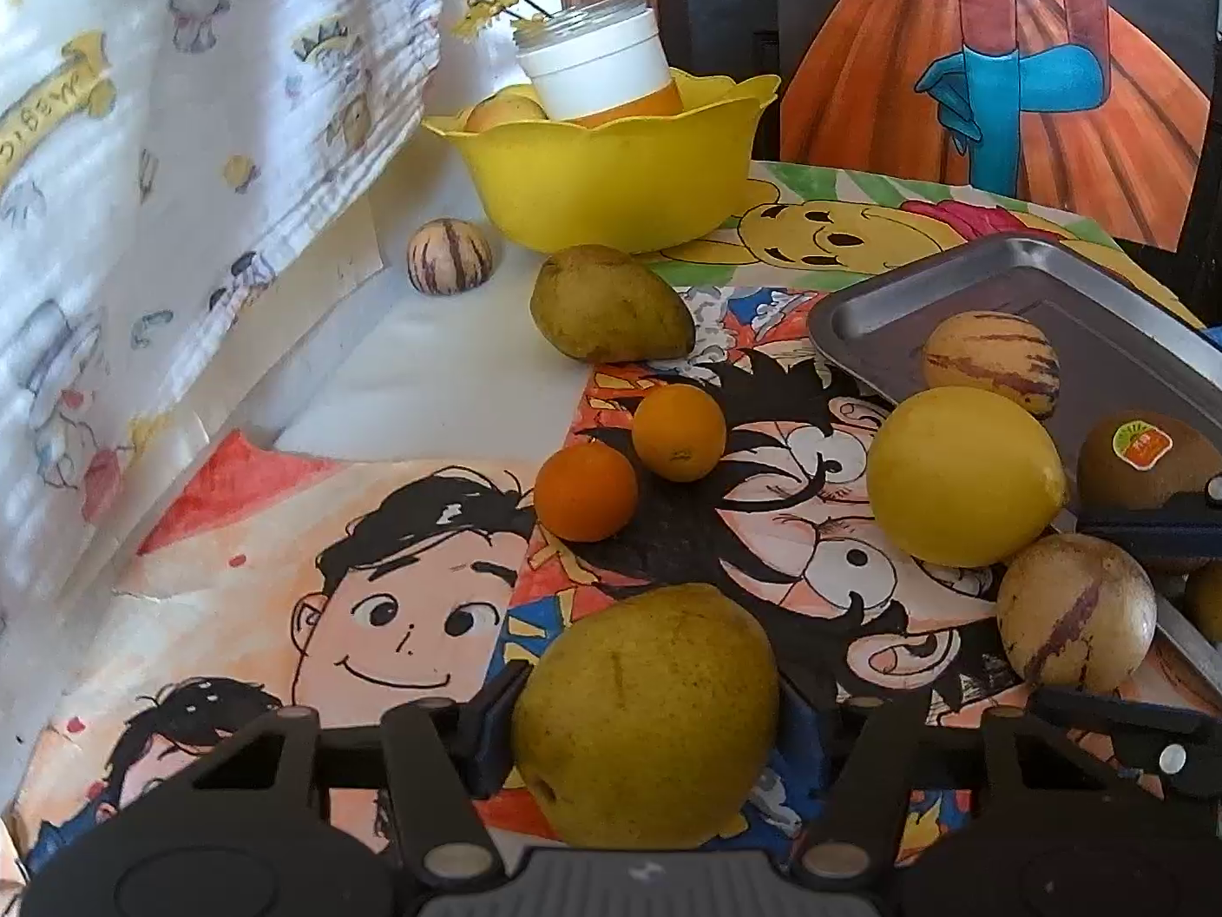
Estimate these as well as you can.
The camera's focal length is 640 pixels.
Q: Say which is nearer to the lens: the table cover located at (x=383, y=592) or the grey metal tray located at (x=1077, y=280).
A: The table cover
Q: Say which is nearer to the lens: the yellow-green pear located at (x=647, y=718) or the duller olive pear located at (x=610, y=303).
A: The yellow-green pear
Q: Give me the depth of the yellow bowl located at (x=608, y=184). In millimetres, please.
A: 307 millimetres
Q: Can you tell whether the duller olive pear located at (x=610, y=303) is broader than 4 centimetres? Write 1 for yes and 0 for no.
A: 1
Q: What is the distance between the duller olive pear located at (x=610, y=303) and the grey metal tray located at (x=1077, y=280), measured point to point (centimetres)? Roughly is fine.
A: 27 centimetres
